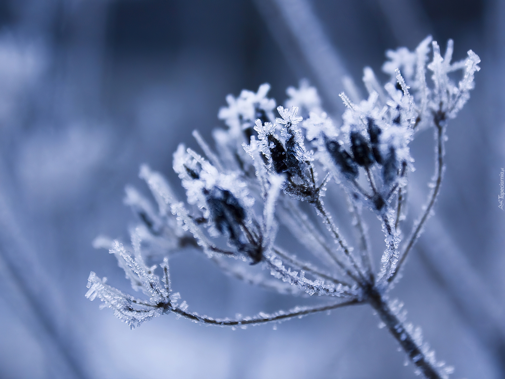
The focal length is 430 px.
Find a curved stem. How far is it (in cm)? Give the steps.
Position in the image: (262, 318)
Opposite edges: (168, 309), (362, 302)
Size in the image = √((362 - 168)² + (309 - 302)²) = 194 px
Actual size ≈ 2.0 cm
Depth = focal length · actual size / size in the image = 430 · 2.0 / 194 = 4.4 cm
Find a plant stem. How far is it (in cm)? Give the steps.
Position in the image: (431, 198)
Opposite edges: (390, 281), (443, 116)
Size in the image = √((443 - 390)² + (281 - 116)²) = 173 px
Actual size ≈ 2.0 cm
Depth = focal length · actual size / size in the image = 430 · 2.0 / 173 = 5.0 cm
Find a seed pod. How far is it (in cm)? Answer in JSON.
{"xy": [225, 212], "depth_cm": 3.9}
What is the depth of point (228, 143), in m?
0.056
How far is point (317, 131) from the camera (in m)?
0.040
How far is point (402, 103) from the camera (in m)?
0.041
